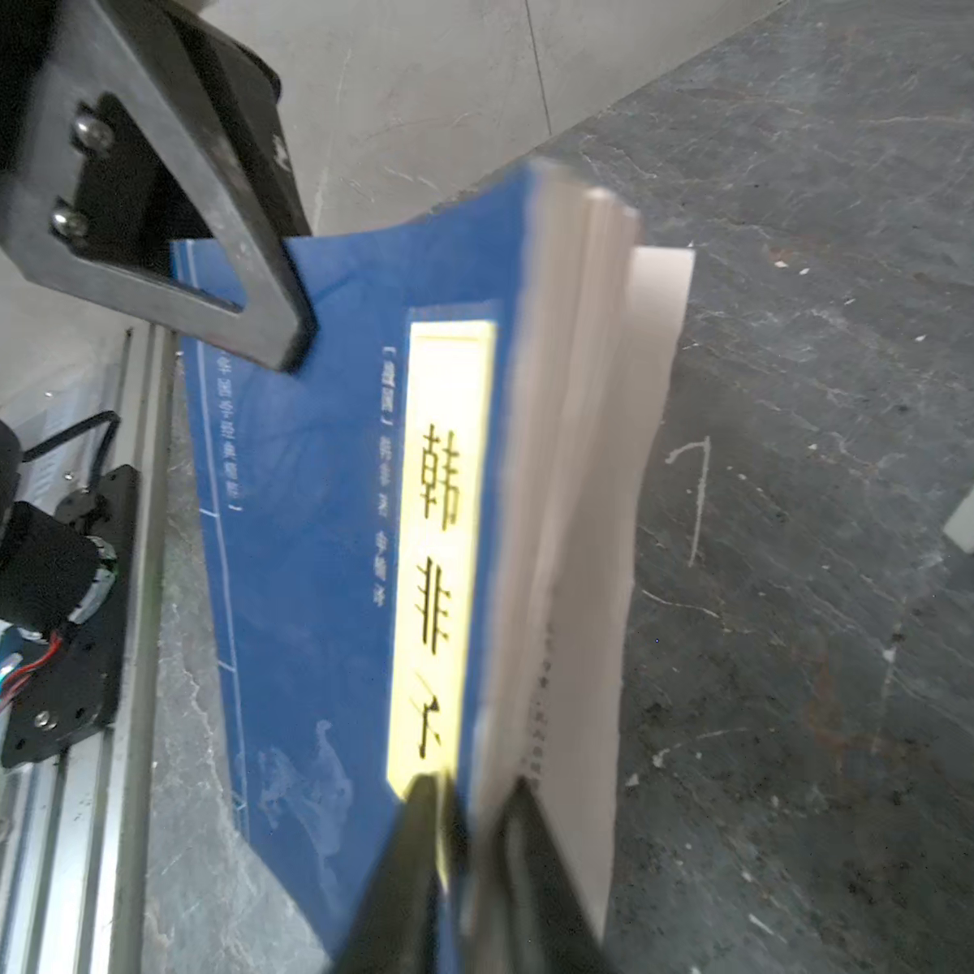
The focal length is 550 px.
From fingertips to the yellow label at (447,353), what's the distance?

72 millimeters

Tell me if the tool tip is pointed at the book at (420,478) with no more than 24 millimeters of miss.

no

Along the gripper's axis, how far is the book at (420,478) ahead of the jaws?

29 millimeters

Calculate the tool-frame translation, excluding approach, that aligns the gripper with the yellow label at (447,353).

2 millimeters to the left; 65 millimeters up

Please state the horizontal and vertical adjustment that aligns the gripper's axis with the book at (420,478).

8 millimeters to the left; 44 millimeters up

